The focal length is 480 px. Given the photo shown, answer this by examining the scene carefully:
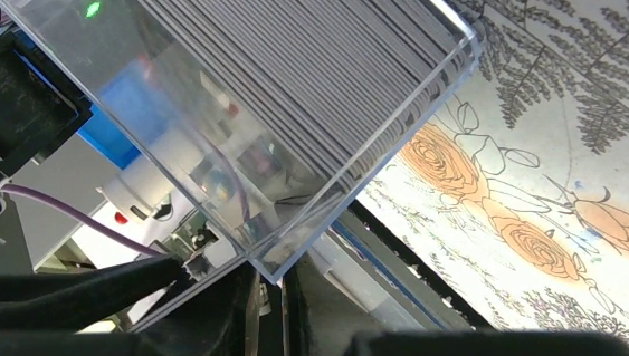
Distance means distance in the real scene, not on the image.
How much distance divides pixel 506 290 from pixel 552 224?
2.98 inches

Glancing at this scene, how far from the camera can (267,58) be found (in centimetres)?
8.9

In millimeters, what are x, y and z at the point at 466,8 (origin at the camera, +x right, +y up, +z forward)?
(29, 33, 96)

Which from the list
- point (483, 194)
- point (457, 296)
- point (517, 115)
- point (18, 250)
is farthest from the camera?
point (18, 250)

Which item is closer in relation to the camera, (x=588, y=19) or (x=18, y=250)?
(x=588, y=19)

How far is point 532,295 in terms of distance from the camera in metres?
0.185

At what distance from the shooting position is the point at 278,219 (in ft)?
0.294

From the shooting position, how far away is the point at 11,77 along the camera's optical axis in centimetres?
31.7

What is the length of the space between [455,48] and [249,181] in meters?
0.046

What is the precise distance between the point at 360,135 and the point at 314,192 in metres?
0.013

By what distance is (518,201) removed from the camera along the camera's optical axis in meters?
0.138

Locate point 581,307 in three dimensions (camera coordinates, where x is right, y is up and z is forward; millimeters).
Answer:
(85, -42, 161)

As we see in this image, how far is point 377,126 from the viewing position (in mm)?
90

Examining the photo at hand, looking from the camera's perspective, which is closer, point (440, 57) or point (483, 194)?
point (440, 57)

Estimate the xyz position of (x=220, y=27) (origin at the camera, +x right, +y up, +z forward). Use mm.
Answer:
(-17, 28, 88)

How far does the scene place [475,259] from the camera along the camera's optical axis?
20.2 centimetres

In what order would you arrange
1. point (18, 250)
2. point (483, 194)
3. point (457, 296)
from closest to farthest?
point (483, 194)
point (457, 296)
point (18, 250)

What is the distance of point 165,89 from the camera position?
0.289 ft

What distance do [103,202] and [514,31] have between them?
0.752 meters

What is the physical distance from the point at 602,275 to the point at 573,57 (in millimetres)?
75

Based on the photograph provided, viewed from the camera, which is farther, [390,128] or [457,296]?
[457,296]

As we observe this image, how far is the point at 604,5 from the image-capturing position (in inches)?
2.94

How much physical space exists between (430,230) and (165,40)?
0.516 ft
